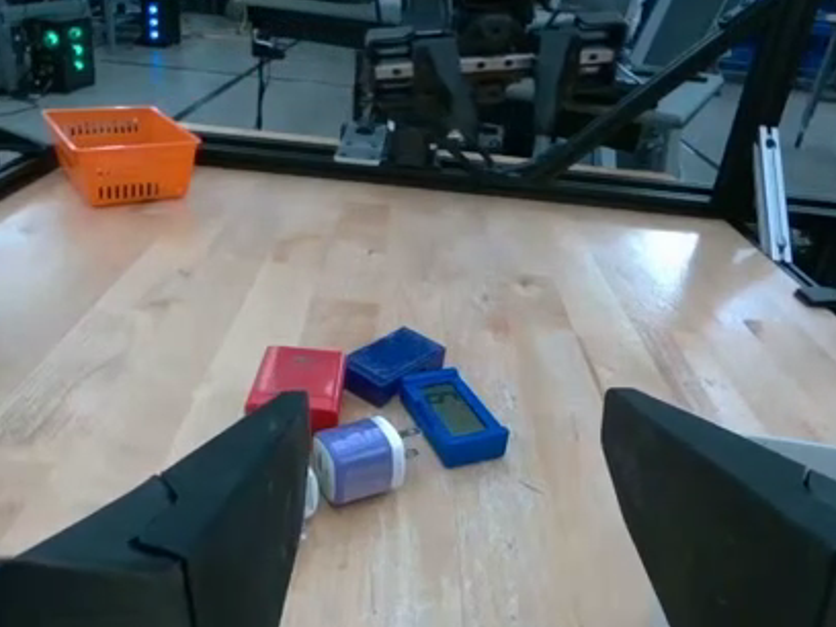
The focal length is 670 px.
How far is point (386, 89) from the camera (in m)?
0.495
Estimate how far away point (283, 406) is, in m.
0.098
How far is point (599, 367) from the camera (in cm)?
43.8
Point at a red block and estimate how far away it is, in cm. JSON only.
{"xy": [298, 369], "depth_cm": 35.4}
